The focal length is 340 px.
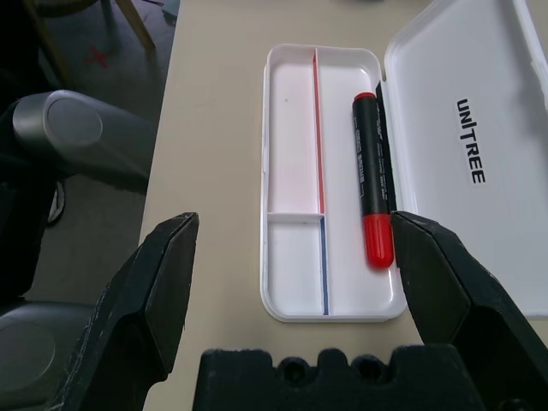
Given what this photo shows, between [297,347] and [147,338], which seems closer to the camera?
[147,338]

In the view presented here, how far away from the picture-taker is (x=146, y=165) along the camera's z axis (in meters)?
0.442

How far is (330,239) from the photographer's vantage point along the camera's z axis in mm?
216

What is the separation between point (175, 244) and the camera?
0.097m

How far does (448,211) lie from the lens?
7.62 inches

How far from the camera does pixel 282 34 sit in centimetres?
27.3

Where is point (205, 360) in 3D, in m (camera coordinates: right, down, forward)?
(-0.012, 0.029, 0.062)

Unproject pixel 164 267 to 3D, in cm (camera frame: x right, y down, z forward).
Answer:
(-2.7, 1.6, 8.7)

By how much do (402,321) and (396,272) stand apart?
29 millimetres

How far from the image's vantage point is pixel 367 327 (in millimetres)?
201

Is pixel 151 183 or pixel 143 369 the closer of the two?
pixel 143 369

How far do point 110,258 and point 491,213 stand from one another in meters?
0.988

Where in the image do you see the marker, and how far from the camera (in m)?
(372,180), 0.219 m

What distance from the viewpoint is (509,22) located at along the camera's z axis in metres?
0.180

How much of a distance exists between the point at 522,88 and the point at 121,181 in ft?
1.347

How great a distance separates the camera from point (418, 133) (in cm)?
22.1

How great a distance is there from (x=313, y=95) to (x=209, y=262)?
14.5 cm

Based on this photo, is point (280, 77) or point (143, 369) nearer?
point (143, 369)
